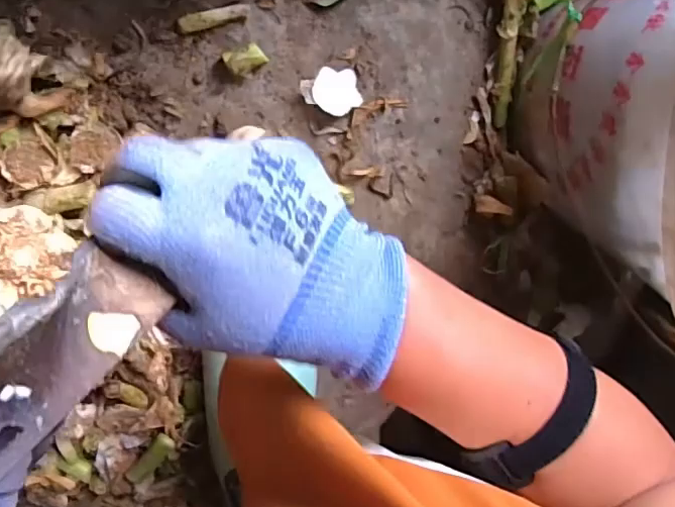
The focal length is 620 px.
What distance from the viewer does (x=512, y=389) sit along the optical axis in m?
0.27

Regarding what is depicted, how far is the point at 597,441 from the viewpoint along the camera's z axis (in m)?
0.28

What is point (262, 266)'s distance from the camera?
0.759 feet

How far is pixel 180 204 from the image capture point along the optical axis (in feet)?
0.73

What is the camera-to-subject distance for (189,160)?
9.25 inches

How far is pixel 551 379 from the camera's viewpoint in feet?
0.92

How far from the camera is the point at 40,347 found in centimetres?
19.4

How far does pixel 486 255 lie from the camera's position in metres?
0.56

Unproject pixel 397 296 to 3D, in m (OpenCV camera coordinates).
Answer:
(0.025, 0.017, 0.262)

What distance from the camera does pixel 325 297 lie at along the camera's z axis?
0.25 m
